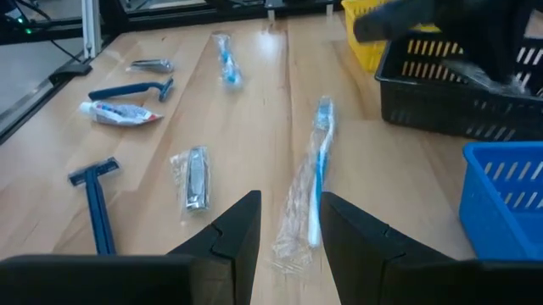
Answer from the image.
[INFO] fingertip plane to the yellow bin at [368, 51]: 25.2cm.
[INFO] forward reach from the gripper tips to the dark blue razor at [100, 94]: 26.7cm.
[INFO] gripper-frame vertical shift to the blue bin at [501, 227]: Down by 3.0cm.
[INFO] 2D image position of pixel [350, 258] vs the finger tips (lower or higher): Lower.
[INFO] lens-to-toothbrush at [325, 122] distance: 26.8cm.
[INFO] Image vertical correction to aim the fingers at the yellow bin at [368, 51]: Up.
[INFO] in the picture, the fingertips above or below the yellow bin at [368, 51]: Below.
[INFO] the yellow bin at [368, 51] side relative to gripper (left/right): Right.
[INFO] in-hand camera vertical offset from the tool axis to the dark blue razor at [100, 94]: Up by 0.3cm.
